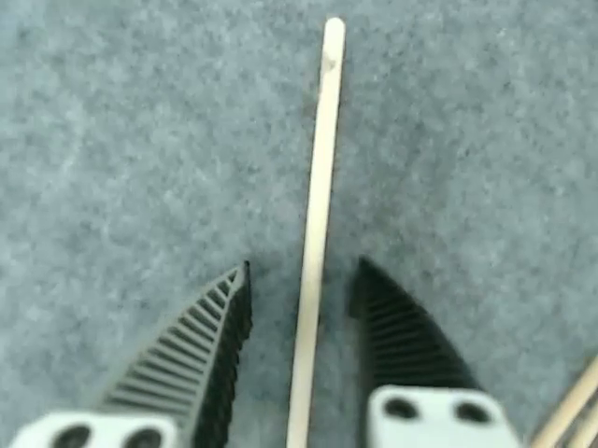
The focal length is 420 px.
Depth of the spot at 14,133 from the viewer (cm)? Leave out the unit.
10.2

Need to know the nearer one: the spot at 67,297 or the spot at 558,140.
spot at 67,297

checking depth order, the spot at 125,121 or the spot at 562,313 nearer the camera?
spot at 125,121

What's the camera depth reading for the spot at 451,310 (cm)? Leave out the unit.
14.1

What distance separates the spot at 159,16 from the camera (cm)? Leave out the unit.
10.9

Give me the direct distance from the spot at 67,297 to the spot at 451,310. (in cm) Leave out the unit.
11.5

